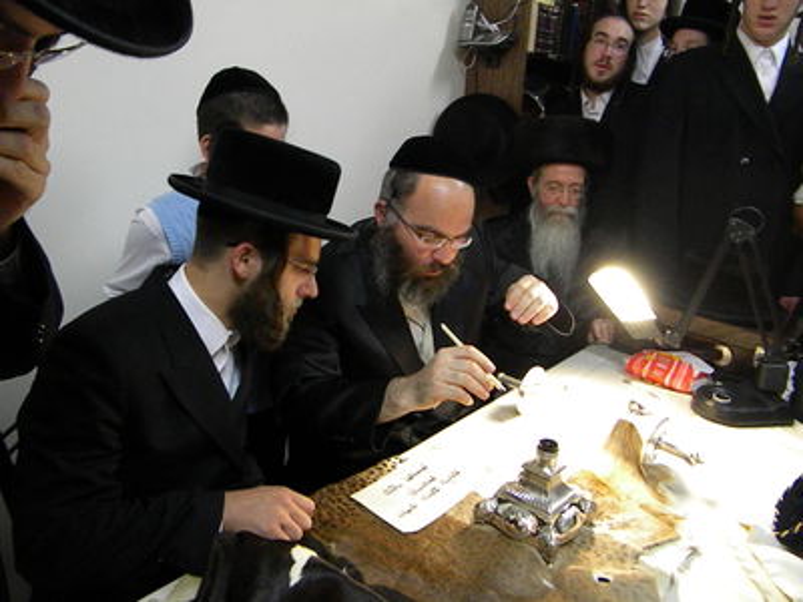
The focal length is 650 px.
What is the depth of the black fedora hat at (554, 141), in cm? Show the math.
Edges: (515, 146), (605, 143)
Actual size ≈ 25.3 cm
Size in pixels = √((605 − 515)² + (146 − 143)²) = 90 px
Distance = focal length × actual size ÷ size in pixels = 650 × 25.3 ÷ 90 = 182.7 cm
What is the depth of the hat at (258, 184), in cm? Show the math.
Edges: (169, 174), (351, 232)
Actual size ≈ 33.2 cm
Size in pixels = √((351 − 169)² + (232 − 174)²) = 191 px
Distance = focal length × actual size ÷ size in pixels = 650 × 33.2 ÷ 191 = 113.0 cm
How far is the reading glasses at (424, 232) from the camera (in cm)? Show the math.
Edges: (386, 207), (473, 237)
Actual size ≈ 18.3 cm
Size in pixels = √((473 − 386)² + (237 − 207)²) = 92 px
Distance = focal length × actual size ÷ size in pixels = 650 × 18.3 ÷ 92 = 129.3 cm
